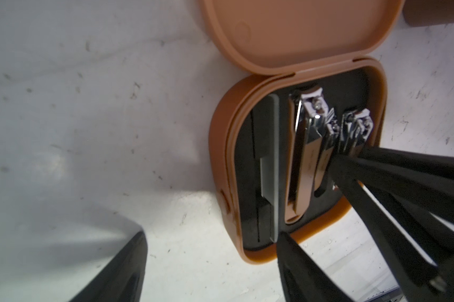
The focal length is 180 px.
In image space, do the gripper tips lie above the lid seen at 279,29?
No.
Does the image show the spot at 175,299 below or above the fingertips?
In the image, the spot at 175,299 is below the fingertips.
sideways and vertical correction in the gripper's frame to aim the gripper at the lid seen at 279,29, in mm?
Go 27 millimetres right and 94 millimetres up.
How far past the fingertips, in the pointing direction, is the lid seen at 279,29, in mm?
It's 25 millimetres.
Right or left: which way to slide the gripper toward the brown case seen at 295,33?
Pretty sure it's right.
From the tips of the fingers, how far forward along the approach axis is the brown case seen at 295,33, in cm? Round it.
Estimated 3 centimetres.
